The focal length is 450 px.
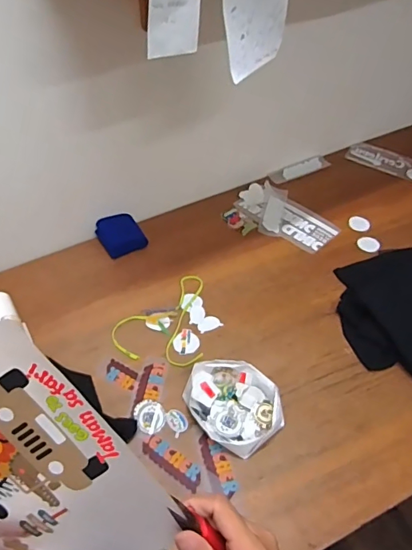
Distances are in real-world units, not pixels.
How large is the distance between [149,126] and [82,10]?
288mm

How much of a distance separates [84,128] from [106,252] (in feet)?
1.00

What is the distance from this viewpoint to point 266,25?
758mm

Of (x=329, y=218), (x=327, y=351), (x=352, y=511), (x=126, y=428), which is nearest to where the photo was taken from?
(x=352, y=511)

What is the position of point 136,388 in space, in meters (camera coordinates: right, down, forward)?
(-0.150, 0.242, 0.920)

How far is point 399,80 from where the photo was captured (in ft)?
5.13

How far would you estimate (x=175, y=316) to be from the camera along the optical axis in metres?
1.05

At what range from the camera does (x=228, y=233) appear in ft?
4.11

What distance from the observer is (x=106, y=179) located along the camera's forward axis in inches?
46.17

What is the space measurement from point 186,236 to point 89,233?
10.39 inches

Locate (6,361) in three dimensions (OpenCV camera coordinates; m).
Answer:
(-0.129, 0.056, 0.274)

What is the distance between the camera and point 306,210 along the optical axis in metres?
1.34

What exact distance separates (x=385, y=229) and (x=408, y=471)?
27.20 inches

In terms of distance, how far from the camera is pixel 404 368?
3.205ft

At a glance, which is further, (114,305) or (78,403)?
(114,305)

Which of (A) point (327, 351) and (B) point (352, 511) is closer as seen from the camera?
(B) point (352, 511)

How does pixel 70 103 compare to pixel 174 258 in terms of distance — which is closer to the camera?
pixel 70 103

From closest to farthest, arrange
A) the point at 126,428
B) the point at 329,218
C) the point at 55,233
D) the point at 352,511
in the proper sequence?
the point at 352,511 < the point at 126,428 < the point at 55,233 < the point at 329,218

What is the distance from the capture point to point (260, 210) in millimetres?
1323

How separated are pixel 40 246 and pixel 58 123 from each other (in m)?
0.31

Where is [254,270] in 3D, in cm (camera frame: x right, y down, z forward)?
(11.7, -0.5, 116.4)

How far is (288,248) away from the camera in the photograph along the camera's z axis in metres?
1.22

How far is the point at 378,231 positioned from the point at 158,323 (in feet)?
2.22
